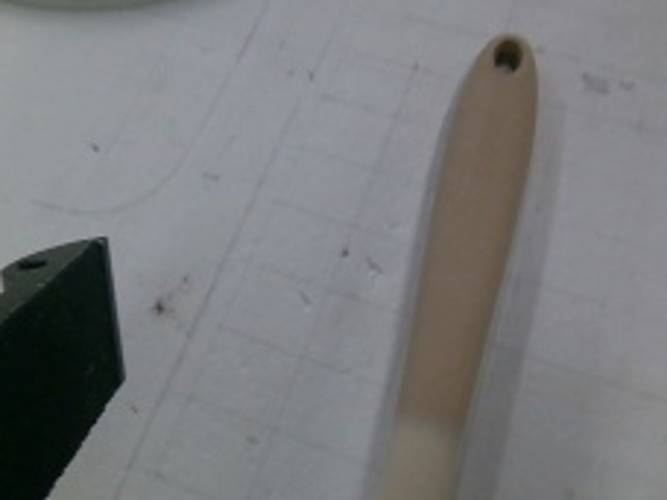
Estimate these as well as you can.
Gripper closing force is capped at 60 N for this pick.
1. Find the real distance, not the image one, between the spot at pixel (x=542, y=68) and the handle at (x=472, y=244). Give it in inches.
3.0 inches
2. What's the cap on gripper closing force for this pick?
60 N
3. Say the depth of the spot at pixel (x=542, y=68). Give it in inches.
7.8 inches
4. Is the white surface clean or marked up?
Marked up, with lines and specks
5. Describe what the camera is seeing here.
A tan handle with a hole in its end lies on a white surface with faint grid lines and specks, with a dark gripper-like part at the left edge and a bit of a pale object at the top left.
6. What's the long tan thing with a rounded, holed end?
It looks like the handle of a utensil or similar tool, with a hanging hole at the tip.
